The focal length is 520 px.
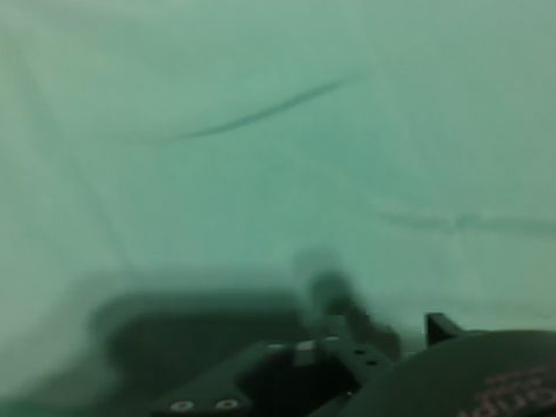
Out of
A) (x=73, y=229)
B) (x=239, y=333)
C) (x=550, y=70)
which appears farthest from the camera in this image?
(x=550, y=70)

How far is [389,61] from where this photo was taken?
301 mm

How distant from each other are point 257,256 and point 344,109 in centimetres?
9.5

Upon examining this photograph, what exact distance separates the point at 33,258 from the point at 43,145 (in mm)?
50

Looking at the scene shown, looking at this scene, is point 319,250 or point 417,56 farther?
point 417,56

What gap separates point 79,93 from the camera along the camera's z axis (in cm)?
24.5

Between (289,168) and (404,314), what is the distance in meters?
0.106

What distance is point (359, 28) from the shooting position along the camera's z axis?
0.296 metres

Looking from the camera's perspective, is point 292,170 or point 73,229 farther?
point 292,170

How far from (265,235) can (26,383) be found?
126mm

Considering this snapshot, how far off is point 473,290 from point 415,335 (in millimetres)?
47

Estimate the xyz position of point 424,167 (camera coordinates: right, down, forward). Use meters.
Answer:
(0.086, -0.024, 0.303)

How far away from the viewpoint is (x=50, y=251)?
23.8 centimetres

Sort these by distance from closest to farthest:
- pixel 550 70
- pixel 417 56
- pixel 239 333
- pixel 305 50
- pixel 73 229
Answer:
1. pixel 73 229
2. pixel 239 333
3. pixel 305 50
4. pixel 417 56
5. pixel 550 70

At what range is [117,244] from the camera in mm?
247

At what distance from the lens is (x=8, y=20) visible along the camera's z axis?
237 millimetres

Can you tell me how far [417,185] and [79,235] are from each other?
0.598 feet

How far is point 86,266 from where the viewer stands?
0.796 feet

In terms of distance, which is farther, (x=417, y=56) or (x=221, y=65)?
(x=417, y=56)

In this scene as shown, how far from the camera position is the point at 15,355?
0.761 feet

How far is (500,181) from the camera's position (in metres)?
0.320

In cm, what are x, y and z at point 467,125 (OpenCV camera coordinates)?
(11.5, -5.0, 31.5)

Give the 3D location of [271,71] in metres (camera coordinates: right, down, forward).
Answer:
(-0.003, -0.072, 0.276)
